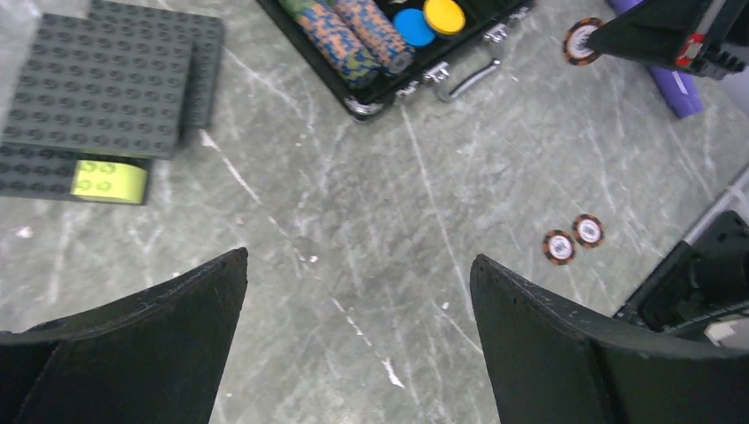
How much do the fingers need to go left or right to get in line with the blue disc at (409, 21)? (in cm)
right 4.4
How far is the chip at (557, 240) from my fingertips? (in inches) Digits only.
14.0
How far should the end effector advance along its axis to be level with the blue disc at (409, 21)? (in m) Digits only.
0.373
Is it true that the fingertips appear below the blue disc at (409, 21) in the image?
yes
